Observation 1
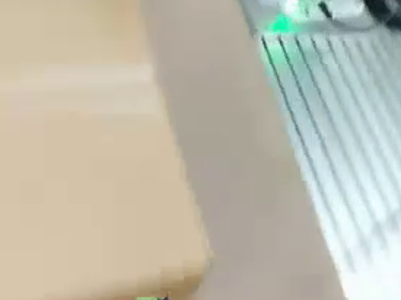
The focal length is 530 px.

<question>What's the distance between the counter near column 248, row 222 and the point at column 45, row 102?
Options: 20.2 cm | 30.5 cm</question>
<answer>20.2 cm</answer>
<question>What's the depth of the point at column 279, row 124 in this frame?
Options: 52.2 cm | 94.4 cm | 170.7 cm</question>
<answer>52.2 cm</answer>
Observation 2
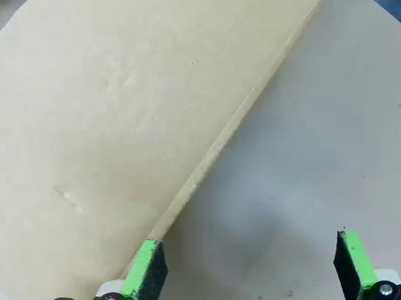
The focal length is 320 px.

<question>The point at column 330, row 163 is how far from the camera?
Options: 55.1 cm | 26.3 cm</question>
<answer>26.3 cm</answer>
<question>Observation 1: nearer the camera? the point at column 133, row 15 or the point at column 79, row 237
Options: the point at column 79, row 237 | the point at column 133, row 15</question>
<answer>the point at column 79, row 237</answer>
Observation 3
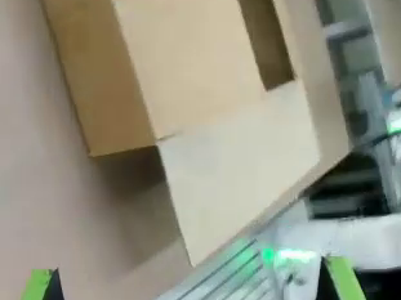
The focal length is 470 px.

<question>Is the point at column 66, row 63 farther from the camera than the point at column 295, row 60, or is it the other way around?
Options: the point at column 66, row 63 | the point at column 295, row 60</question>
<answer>the point at column 295, row 60</answer>
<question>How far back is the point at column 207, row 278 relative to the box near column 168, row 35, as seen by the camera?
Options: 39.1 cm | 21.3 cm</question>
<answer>39.1 cm</answer>
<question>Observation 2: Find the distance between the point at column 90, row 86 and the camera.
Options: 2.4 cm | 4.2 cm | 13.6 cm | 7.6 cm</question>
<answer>13.6 cm</answer>
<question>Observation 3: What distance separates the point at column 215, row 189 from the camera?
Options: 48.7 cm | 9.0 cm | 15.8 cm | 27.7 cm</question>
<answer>48.7 cm</answer>
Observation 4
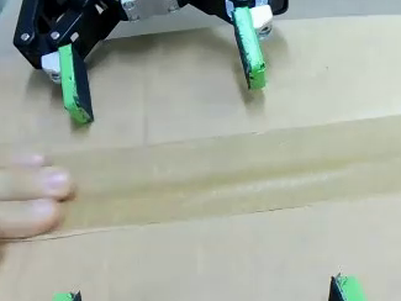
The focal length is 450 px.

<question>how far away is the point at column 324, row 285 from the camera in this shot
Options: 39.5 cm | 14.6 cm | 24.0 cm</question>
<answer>14.6 cm</answer>
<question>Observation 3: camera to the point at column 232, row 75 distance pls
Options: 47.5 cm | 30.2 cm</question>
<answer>47.5 cm</answer>
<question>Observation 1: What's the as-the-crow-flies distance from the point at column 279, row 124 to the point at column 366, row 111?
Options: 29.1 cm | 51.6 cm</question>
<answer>29.1 cm</answer>
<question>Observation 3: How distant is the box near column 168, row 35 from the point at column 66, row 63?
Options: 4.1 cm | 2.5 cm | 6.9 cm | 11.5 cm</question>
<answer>11.5 cm</answer>
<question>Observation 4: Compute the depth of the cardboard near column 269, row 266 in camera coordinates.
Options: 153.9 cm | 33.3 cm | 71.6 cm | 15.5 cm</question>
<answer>15.5 cm</answer>
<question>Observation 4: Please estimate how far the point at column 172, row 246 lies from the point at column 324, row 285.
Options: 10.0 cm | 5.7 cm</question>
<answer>5.7 cm</answer>
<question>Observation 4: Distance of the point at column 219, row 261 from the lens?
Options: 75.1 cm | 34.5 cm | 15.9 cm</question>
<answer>15.9 cm</answer>
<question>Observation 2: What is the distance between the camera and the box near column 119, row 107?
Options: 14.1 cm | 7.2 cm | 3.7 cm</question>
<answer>14.1 cm</answer>
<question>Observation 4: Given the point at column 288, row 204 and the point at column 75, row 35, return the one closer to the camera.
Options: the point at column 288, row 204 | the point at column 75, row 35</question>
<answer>the point at column 288, row 204</answer>
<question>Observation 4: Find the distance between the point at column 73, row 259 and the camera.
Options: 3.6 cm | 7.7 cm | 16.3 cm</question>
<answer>16.3 cm</answer>
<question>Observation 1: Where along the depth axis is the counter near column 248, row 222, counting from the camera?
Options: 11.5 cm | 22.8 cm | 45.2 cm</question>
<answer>45.2 cm</answer>
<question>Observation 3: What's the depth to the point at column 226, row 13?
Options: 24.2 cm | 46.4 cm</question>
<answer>46.4 cm</answer>
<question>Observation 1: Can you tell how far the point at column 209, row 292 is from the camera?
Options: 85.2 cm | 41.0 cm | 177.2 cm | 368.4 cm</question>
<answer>41.0 cm</answer>
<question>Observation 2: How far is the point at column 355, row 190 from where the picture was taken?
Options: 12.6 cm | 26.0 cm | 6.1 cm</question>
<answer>26.0 cm</answer>
